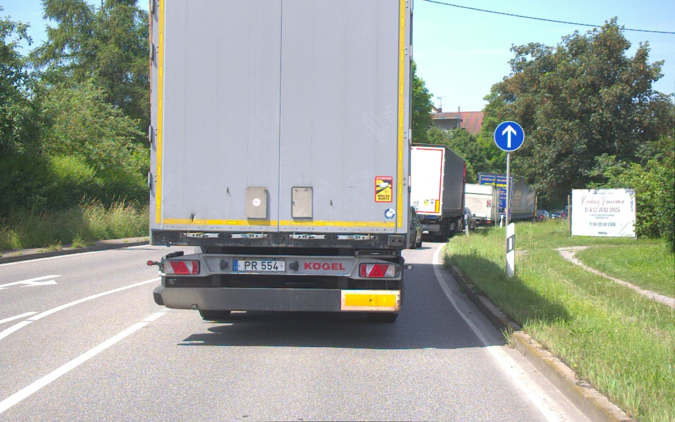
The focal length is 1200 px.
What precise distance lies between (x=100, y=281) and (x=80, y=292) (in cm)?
240

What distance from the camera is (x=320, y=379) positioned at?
9.94m

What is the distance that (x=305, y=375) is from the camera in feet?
33.9

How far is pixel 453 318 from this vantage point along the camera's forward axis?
1528 centimetres

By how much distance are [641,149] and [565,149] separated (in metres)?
2.97

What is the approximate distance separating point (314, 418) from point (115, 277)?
1360 cm

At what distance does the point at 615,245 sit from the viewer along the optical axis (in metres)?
38.1

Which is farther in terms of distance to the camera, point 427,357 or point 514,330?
point 514,330

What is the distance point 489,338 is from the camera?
1313cm

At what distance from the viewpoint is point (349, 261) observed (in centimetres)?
1473

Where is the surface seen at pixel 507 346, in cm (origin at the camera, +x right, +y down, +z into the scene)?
(177, 142, 1237)

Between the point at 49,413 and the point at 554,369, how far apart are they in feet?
13.6

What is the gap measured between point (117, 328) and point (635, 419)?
7.47 m

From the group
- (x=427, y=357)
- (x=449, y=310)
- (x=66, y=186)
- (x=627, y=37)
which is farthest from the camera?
(x=627, y=37)

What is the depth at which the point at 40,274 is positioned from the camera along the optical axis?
2190 cm

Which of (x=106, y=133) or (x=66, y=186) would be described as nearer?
(x=66, y=186)

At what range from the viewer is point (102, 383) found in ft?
31.5

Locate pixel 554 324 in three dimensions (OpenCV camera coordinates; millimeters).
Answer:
(2286, 1215, 12549)

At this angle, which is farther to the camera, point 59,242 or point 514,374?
point 59,242

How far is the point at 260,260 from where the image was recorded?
14.2 meters

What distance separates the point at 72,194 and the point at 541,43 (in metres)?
29.2

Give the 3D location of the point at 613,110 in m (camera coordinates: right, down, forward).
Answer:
(11.05, -3.80, 47.92)

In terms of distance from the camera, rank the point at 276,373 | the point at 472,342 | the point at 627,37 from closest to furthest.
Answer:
the point at 276,373 → the point at 472,342 → the point at 627,37
